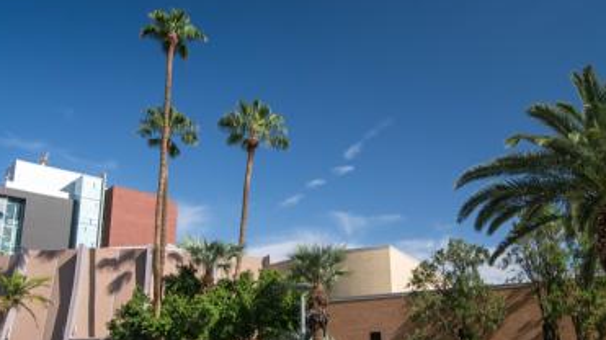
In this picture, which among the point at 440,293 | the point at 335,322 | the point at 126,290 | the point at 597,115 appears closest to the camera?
the point at 597,115

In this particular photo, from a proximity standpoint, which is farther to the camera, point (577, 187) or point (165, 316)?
point (165, 316)

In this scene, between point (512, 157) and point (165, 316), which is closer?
point (512, 157)

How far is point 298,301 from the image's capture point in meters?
31.3

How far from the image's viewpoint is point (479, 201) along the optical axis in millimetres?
18089

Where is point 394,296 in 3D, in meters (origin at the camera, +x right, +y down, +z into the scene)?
(4.49, 6.22, 29.29)

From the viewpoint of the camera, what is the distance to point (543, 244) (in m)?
23.8

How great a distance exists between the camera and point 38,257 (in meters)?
43.9

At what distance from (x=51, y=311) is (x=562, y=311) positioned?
110 feet

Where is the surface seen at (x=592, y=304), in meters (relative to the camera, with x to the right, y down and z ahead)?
(10.86, 5.07, 22.27)

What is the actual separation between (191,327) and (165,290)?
16.9 ft

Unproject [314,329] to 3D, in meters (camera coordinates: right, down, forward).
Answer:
(0.55, 7.70, 28.81)

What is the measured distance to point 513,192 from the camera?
1731 cm

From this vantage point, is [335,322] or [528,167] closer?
[528,167]

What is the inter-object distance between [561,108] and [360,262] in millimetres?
32964

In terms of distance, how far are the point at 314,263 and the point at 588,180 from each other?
16.3 m

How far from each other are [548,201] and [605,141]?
2825mm

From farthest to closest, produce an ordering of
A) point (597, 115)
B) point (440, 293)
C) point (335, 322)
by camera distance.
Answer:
point (335, 322) > point (440, 293) > point (597, 115)

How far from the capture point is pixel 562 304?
75.6 feet

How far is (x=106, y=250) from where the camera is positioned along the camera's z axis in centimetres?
4206

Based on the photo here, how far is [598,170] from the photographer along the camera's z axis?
15.6 m

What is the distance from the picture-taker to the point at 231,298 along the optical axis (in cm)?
3239

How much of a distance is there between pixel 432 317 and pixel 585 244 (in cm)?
714
